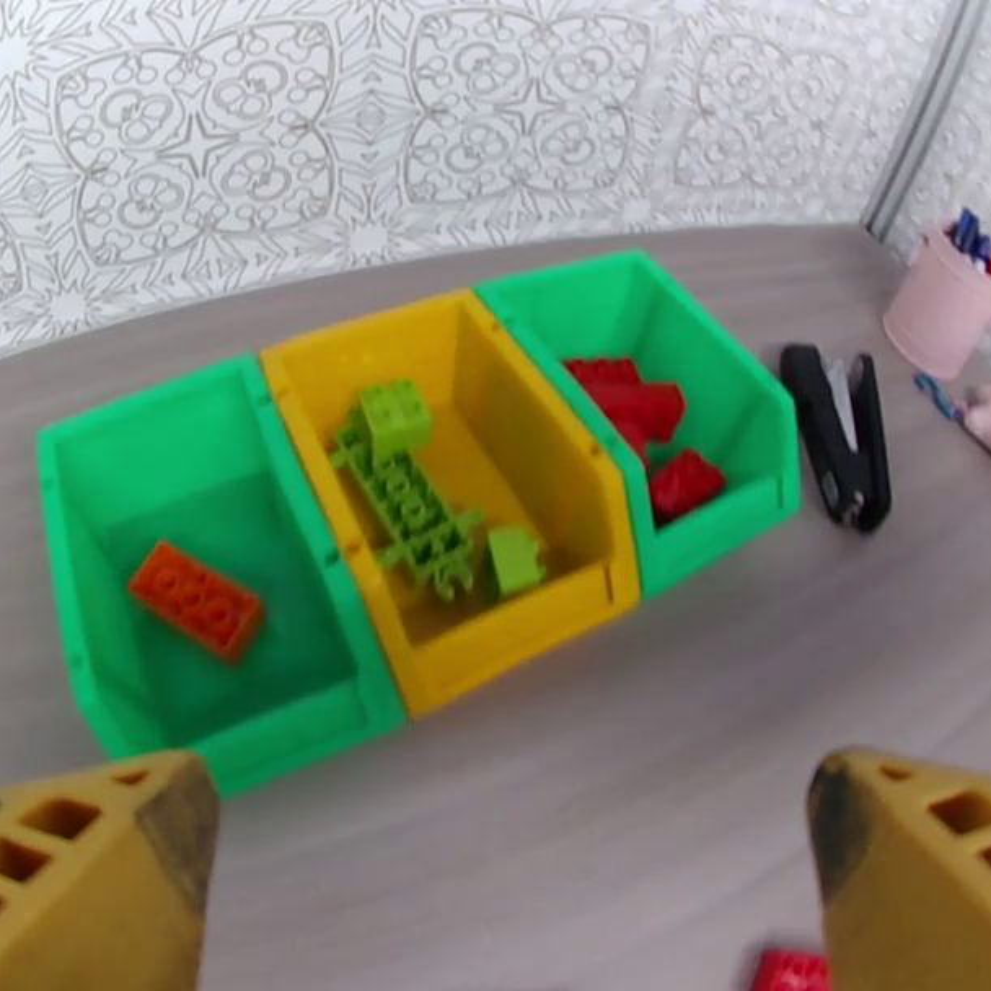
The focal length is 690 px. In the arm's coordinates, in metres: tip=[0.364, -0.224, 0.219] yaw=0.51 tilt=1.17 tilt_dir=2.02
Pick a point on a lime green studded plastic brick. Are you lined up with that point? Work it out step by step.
Lime green studded plastic brick: pixel (393, 411)
Going straight down, the gripper lands at: (433, 890)
Gap right in the picture ≈ -0.032 m
Gap up in the picture ≈ 0.223 m
Picture right, in the arm's axes = (cos(yaw), sin(yaw)) = (cos(0.51), sin(0.51)) = (0.873, 0.488)
Picture up, in the arm's axes = (-sin(yaw), cos(yaw)) = (-0.488, 0.873)
Move = gap right × picture right + gap up × picture up = -0.032 × (0.873, 0.488) + 0.223 × (-0.488, 0.873) = (-0.137, 0.179) m
Target = tip + move = (0.364, -0.224) + (-0.137, 0.179) = (0.227, -0.045) m
Distance to move = √((-0.137)² + 0.179²) = 0.225 m
Lined up (within 0.02 m)? 0.225 ≥ 0.02, so no
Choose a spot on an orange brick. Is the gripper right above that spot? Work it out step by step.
Orange brick: pixel (220, 613)
Going straight down, the gripper lands at: (433, 890)
Gap right in the picture ≈ -0.106 m
Gap up in the picture ≈ 0.116 m
Picture right, in the arm's axes = (cos(yaw), sin(yaw)) = (cos(0.51), sin(0.51)) = (0.873, 0.488)
Picture up, in the arm's axes = (-sin(yaw), cos(yaw)) = (-0.488, 0.873)
Move = gap right × picture right + gap up × picture up = -0.106 × (0.873, 0.488) + 0.116 × (-0.488, 0.873) = (-0.149, 0.050) m
Target = tip + move = (0.364, -0.224) + (-0.149, 0.050) = (0.215, -0.174) m
Distance to move = √((-0.149)² + 0.050²) = 0.157 m
Lined up (within 0.02 m)? 0.157 ≥ 0.02, so no
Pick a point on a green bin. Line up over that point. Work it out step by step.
Green bin: pixel (615, 303)
Going straight down, the gripper lands at: (433, 890)
Gap right in the picture ≈ 0.094 m
Gap up in the picture ≈ 0.324 m
Picture right, in the arm's axes = (cos(yaw), sin(yaw)) = (cos(0.51), sin(0.51)) = (0.873, 0.488)
Picture up, in the arm's axes = (-sin(yaw), cos(yaw)) = (-0.488, 0.873)
Move = gap right × picture right + gap up × picture up = 0.094 × (0.873, 0.488) + 0.324 × (-0.488, 0.873) = (-0.076, 0.329) m
Target = tip + move = (0.364, -0.224) + (-0.076, 0.329) = (0.288, 0.105) m
Distance to move = √((-0.076)² + 0.329²) = 0.338 m
Lined up before the move (within 0.02 m)? 0.338 ≥ 0.02, so no
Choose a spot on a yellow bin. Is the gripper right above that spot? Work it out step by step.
Yellow bin: pixel (510, 455)
Going straight down, the gripper lands at: (433, 890)
Gap right in the picture ≈ 0.031 m
Gap up in the picture ≈ 0.217 m
Picture right, in the arm's axes = (cos(yaw), sin(yaw)) = (cos(0.51), sin(0.51)) = (0.873, 0.488)
Picture up, in the arm's axes = (-sin(yaw), cos(yaw)) = (-0.488, 0.873)
Move = gap right × picture right + gap up × picture up = 0.031 × (0.873, 0.488) + 0.217 × (-0.488, 0.873) = (-0.079, 0.205) m
Target = tip + move = (0.364, -0.224) + (-0.079, 0.205) = (0.285, -0.019) m
Distance to move = √((-0.079)² + 0.205²) = 0.220 m
Lined up (within 0.02 m)? 0.220 ≥ 0.02, so no
